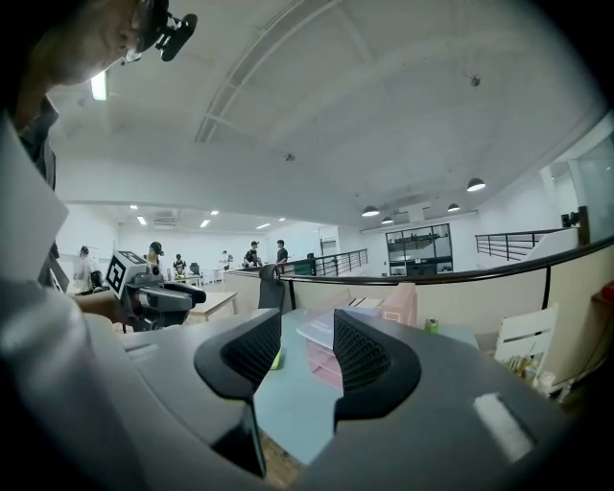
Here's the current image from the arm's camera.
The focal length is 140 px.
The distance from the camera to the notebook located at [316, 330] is 0.39 meters.
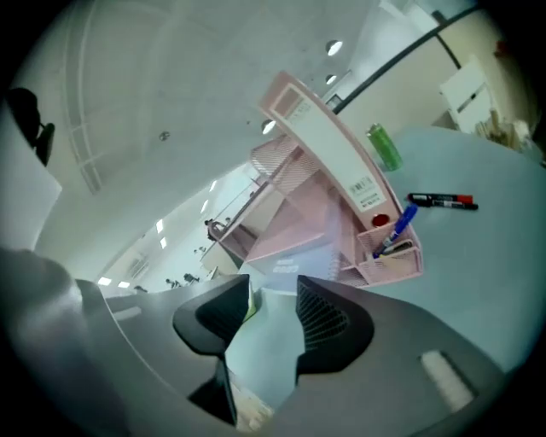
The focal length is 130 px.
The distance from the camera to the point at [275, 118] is 0.14 meters.
